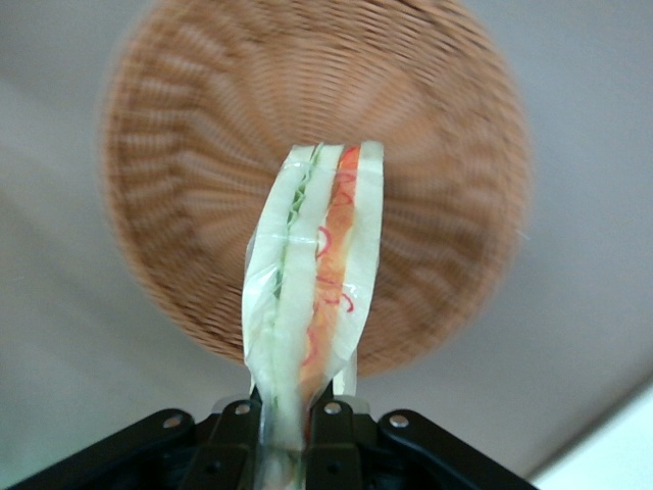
### How much distance separates the camera from the sandwich seen at (x=315, y=291)? Answer in a sentence.
Its depth is about 0.134 meters.

### Which is the more distant of the basket seen at (x=183, y=194) and the spot at pixel (x=32, y=353)? Answer in a sentence.
The spot at pixel (x=32, y=353) is farther.

### I'd like the distance from the camera to the spot at pixel (x=625, y=19). Tell me briefly.
Depth: 0.250 meters.

### Find the depth of the spot at pixel (x=353, y=388). Tell me briefly.
Somewhere near 0.140 meters.

### I want to know how far the spot at pixel (x=128, y=342) is from the camera. Tell me briefly.
Estimated at 0.404 meters.

### What distance separates the spot at pixel (x=330, y=130) from the camera? Answer in a sentence.
The depth is 0.293 meters.

